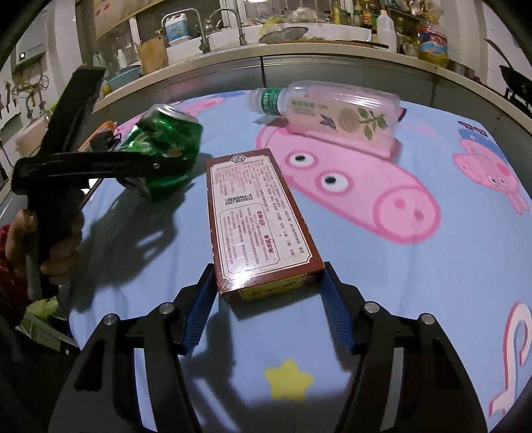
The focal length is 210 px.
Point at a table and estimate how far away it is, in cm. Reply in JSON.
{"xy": [414, 312], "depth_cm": 9.3}
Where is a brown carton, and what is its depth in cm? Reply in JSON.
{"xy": [256, 219], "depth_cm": 12.5}
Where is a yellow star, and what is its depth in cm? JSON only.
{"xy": [287, 377], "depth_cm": 8.7}
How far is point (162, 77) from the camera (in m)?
0.585
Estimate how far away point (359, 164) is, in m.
0.186
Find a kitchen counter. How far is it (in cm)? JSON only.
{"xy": [299, 48], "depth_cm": 52.7}
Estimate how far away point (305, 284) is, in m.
0.116
